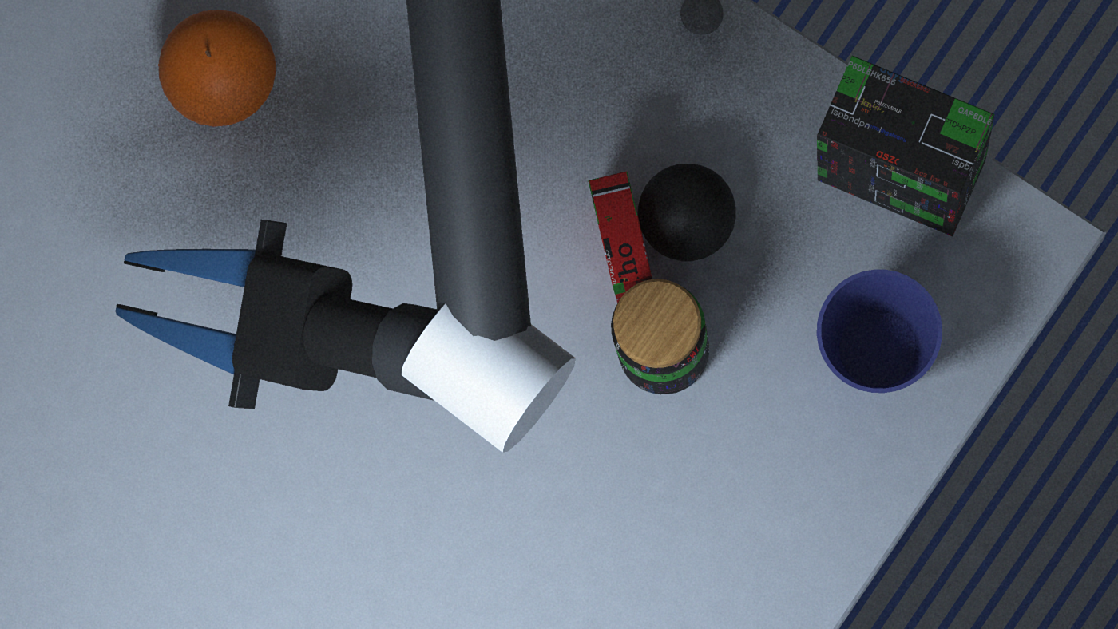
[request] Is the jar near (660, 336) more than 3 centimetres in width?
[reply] Yes
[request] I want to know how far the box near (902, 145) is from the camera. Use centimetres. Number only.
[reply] 267
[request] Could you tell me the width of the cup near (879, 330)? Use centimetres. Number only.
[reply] 8
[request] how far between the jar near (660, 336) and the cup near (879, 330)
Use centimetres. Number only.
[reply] 19
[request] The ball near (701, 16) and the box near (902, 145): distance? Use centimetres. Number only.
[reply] 22
